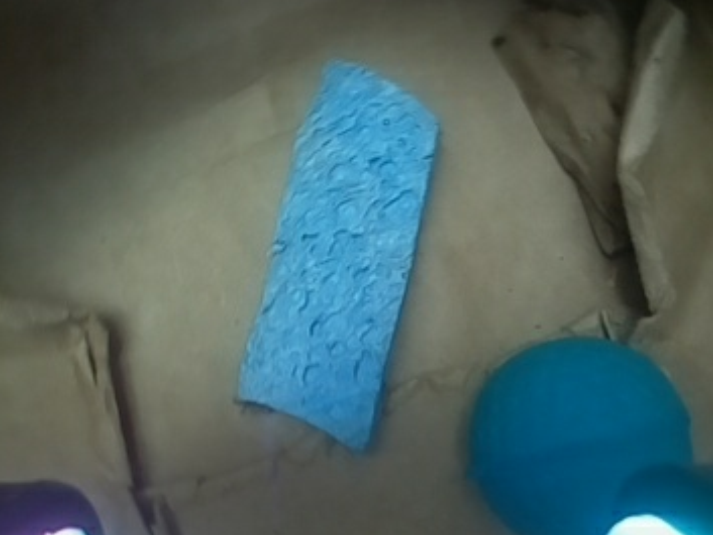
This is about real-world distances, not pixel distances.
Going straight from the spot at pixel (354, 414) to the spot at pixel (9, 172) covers 0.08 m.
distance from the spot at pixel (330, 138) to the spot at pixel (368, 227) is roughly 0.02 m
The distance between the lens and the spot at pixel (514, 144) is 0.15 m.
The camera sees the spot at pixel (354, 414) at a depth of 0.12 m.
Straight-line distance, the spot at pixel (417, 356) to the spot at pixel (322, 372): 0.03 m.
